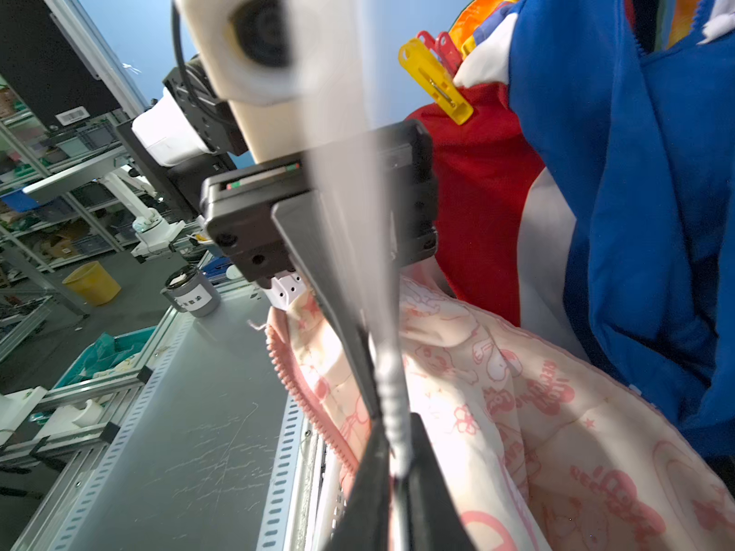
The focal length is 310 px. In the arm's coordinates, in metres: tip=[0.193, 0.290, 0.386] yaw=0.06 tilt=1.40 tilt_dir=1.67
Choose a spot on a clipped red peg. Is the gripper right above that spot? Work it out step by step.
Clipped red peg: at (441, 47)
Where the gripper would land: below the image
Offset right in the image: about 0.051 m
Offset up in the image: about 0.198 m
Image right, in the arm's axes = (cos(yaw), sin(yaw)) = (cos(0.06), sin(0.06)) = (0.998, 0.060)
Image up, in the arm's axes = (-sin(yaw), cos(yaw)) = (-0.060, 0.998)
Move = offset right * image right + offset up * image up = 0.051 * (0.998, 0.060) + 0.198 * (-0.060, 0.998) = (0.039, 0.201) m
Goal = tip + move = (0.193, 0.290) + (0.039, 0.201) = (0.232, 0.491) m
Distance to move = sqrt(0.039^2 + 0.201^2) = 0.205 m
Lined up (within 0.02 m)? 0.205 >= 0.02, so no
